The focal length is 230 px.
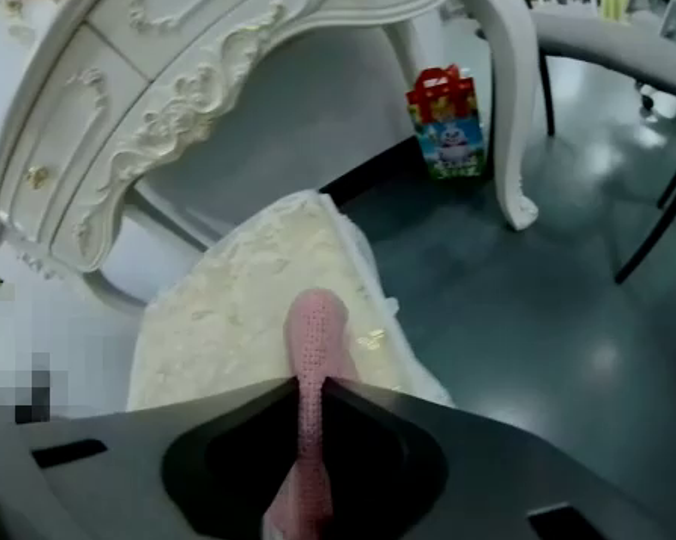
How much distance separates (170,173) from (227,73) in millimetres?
591

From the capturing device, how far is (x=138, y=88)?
0.159 meters

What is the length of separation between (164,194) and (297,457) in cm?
85.7

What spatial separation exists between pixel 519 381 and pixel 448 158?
23.33 inches

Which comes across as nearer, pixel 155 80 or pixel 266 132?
pixel 155 80

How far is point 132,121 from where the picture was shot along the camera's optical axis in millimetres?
180

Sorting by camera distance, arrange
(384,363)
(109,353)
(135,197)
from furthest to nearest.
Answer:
(109,353) → (135,197) → (384,363)

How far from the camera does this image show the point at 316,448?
9.3cm

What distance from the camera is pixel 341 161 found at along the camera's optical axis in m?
0.739

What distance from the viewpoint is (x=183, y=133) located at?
8.45 inches

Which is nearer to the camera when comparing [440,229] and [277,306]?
[277,306]

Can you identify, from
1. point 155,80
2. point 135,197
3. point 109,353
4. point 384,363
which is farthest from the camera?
point 109,353

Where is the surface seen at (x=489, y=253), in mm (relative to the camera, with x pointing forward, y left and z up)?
(523, -379, 41)

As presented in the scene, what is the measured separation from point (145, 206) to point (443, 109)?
89.4cm

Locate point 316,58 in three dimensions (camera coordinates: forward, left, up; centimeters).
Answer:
(48.0, 4.5, 56.8)

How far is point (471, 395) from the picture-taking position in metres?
0.407

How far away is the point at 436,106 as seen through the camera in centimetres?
46.9

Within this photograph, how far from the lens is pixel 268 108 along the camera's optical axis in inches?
21.64

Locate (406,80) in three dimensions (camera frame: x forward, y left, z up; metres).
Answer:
(0.536, -0.204, 0.538)

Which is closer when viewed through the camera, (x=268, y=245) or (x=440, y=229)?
(x=268, y=245)

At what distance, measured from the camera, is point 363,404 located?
7.9cm

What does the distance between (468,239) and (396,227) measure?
0.211 m
